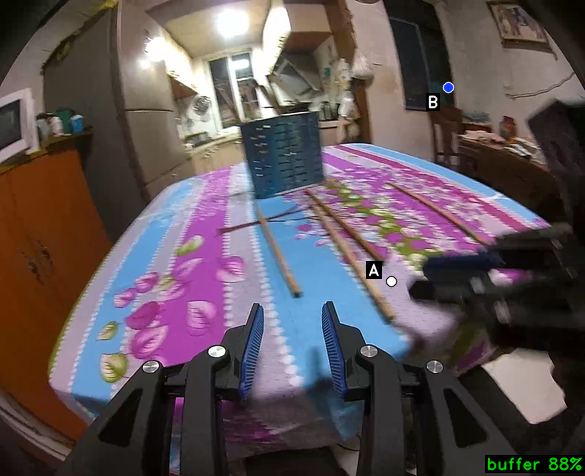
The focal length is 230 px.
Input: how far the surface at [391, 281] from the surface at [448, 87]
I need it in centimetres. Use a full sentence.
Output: The straight-line distance between the surface at [391, 281] and the surface at [448, 87] is 256.3 centimeters.
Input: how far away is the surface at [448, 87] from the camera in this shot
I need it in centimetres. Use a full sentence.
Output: Seen from the camera, the surface at [448, 87] lies at a depth of 140.1 centimeters.
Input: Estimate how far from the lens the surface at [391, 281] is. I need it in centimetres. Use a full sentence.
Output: The camera is separated from the surface at [391, 281] by 18.2 centimeters.
